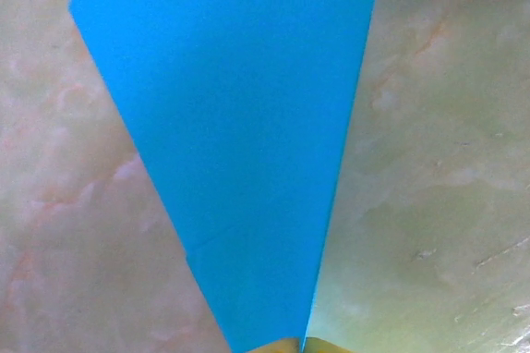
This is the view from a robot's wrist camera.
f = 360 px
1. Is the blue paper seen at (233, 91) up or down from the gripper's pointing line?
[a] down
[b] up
b
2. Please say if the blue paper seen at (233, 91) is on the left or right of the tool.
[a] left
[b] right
a
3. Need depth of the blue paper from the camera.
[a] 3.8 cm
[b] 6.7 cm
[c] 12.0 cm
c
